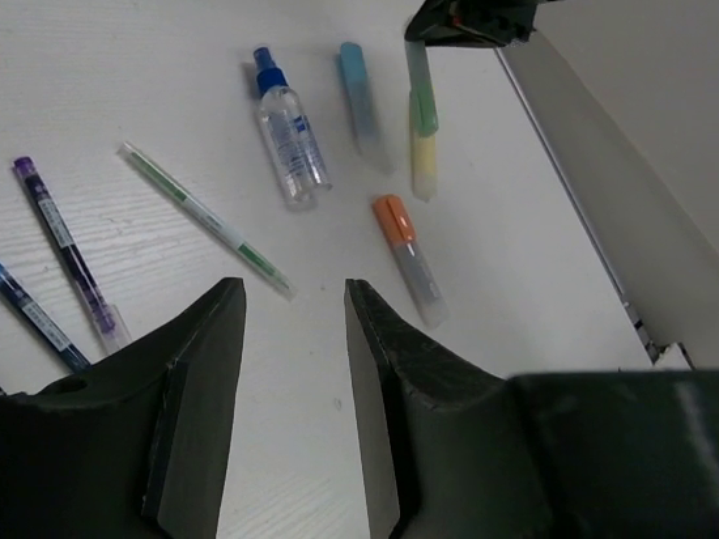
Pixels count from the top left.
The blue pen near (29,310) — how far ahead of the fingertips along the approach axis in cm? Round it.
Answer: About 5 cm, forward only.
How far do the fingertips need to slide left or right to match up with the thin green pen near (205,219) in cm? Round it.
Answer: Approximately 7 cm to the left.
In this wrist-cam shot, is the blue pen near (29,310) on the left or the right side of the fingers?
Answer: left
How much lateral travel brings the tool tip in line with the purple pen near (66,249) in cm? Round it.
Answer: From here, 13 cm to the left.
Estimate the straight-line distance from the gripper tips to the orange-capped marker near (408,258). I need it in cm. Round it.
Answer: My estimate: 30 cm.
